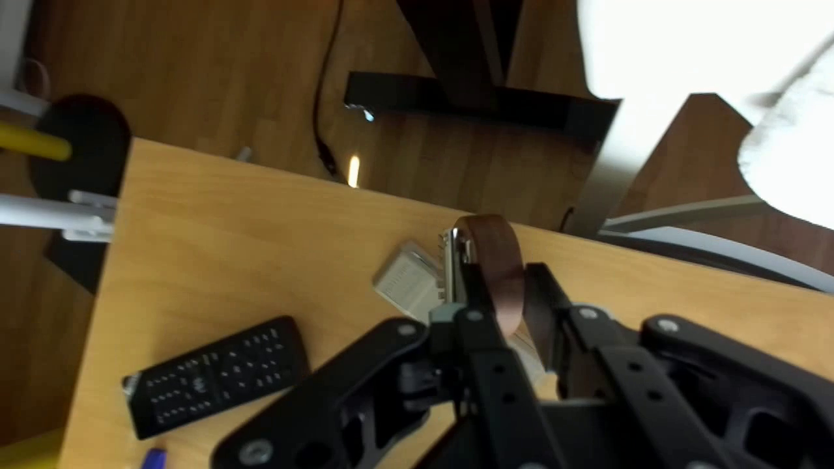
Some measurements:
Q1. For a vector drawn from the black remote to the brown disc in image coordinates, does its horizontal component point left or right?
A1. right

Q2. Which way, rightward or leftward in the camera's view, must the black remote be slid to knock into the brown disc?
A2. rightward

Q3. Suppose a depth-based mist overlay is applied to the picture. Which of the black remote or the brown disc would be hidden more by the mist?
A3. the black remote

